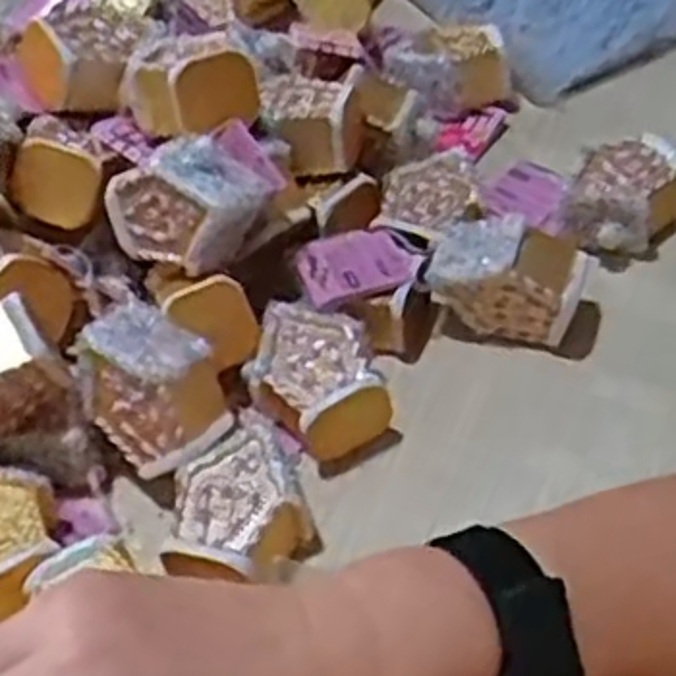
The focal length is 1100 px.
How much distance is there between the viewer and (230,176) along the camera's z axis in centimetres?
58.4

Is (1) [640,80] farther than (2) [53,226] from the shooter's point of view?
Yes

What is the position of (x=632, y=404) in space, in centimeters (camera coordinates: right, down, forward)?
(16.4, 3.7, 60.9)

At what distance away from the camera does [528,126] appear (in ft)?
2.539

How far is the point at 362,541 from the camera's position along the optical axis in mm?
579

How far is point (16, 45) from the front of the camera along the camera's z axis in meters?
0.680

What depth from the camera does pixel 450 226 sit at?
0.650m

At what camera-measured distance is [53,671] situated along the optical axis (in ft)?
0.911

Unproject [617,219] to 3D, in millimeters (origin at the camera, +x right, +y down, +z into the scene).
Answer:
(169, -72, 658)

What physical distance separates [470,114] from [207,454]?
0.342 meters

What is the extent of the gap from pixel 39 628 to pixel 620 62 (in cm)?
65.6

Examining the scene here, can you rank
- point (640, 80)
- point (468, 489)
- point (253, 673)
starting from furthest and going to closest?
1. point (640, 80)
2. point (468, 489)
3. point (253, 673)

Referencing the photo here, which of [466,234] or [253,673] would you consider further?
[466,234]

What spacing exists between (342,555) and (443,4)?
1.624 feet

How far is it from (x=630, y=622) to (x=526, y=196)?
1.296 ft

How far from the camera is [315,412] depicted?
0.570m

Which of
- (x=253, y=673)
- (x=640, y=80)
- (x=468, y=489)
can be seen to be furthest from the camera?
(x=640, y=80)

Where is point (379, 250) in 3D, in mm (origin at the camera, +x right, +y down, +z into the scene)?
(24, -52, 642)

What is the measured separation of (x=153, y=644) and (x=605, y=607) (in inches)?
6.05

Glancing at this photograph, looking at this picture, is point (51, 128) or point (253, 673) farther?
point (51, 128)

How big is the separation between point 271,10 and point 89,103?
24.1cm

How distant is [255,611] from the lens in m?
0.316

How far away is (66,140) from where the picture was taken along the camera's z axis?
64.8 centimetres
